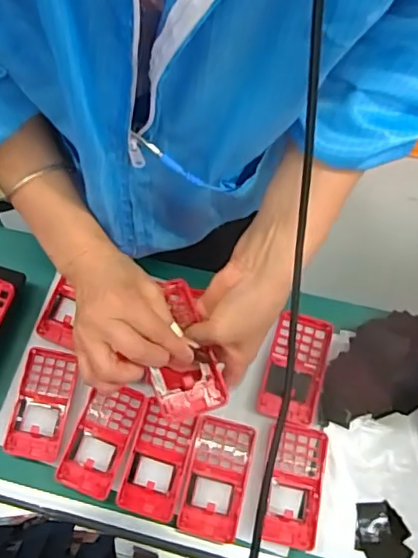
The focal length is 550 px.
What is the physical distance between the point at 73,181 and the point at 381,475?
460mm

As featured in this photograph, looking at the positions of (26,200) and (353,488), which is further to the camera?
(353,488)

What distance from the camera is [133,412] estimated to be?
0.611 metres

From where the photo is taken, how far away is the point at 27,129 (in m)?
0.450

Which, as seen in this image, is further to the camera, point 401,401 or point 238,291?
point 401,401

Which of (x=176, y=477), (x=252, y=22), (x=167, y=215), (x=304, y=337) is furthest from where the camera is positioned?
(x=304, y=337)

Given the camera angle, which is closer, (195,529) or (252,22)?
(252,22)

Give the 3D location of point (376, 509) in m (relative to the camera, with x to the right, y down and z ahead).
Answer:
(0.176, 0.252, 0.622)

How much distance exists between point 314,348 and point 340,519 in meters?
0.185

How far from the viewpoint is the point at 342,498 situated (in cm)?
61.9

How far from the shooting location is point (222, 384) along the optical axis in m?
0.505

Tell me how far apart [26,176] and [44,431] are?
0.965 ft

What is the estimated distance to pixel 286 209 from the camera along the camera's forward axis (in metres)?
0.462

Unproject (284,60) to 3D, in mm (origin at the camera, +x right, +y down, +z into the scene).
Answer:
(41, -129, 348)

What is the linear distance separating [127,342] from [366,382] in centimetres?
29.7

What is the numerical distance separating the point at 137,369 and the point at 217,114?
0.662 feet

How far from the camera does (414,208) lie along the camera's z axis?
158.4 centimetres

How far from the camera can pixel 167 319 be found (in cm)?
46.2

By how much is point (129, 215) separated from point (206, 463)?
0.931 ft

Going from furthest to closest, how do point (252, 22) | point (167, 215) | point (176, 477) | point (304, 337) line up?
1. point (304, 337)
2. point (176, 477)
3. point (167, 215)
4. point (252, 22)

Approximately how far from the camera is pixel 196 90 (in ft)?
1.255

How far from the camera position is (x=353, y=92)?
416mm

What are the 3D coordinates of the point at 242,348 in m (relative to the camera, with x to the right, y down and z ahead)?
(0.026, 0.062, 0.488)
